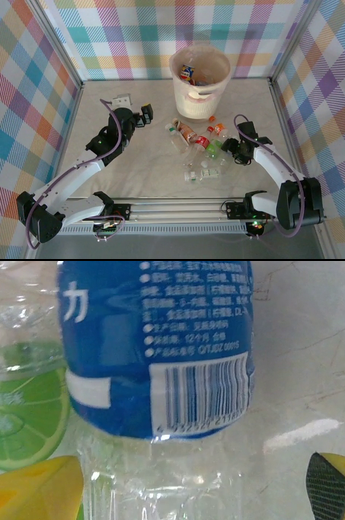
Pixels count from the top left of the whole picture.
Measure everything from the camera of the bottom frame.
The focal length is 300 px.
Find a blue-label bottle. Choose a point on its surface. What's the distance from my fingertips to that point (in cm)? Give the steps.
Where the fingertips would meet: pixel (194, 470), depth ≈ 9.3 cm
Blue-label bottle: pixel (156, 349), depth ≈ 7.2 cm
Forward = object depth - fingertip depth = 7.2 - 9.3 = -2.1 cm
Right of the fingertips ≈ -1.0 cm
Down from the fingertips ≈ -3.7 cm
Straight-line distance = √(forward² + right² + down²) = √((-2.1)² + (-1.0)² + (-3.7)²) = 4.4 cm
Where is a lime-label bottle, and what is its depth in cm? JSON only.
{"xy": [3, 409], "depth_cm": 10.2}
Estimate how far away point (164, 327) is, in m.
0.072
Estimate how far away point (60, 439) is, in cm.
11.3
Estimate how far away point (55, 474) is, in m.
0.077
